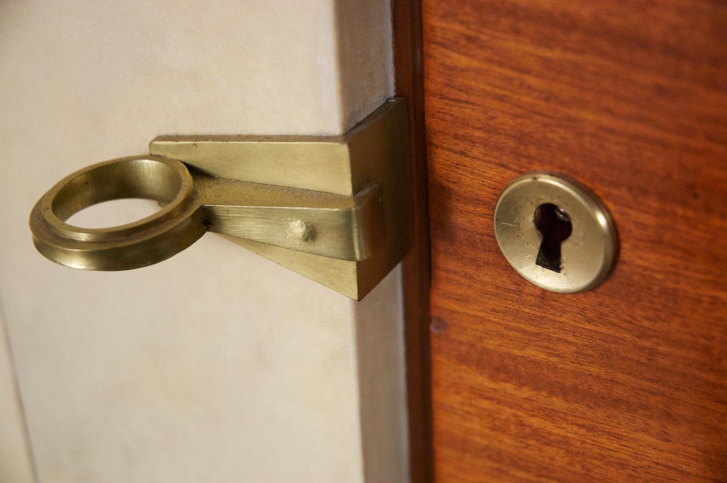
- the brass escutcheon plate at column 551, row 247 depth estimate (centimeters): 25.7
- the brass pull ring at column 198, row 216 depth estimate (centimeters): 25.8
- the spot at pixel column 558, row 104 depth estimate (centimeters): 24.5
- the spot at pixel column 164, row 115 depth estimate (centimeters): 27.4
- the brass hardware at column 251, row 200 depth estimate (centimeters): 25.9
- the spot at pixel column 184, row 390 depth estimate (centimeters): 31.0
